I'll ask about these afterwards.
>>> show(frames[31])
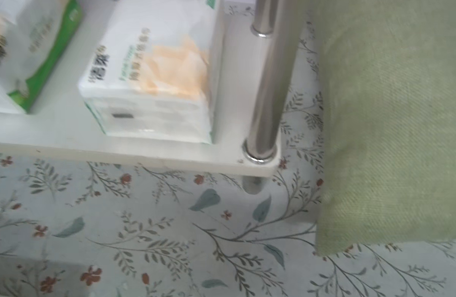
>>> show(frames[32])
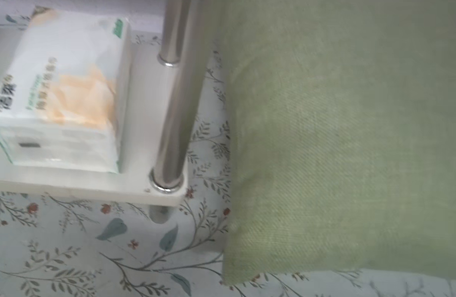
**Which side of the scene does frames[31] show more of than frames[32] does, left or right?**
Left

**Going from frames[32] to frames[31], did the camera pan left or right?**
Left

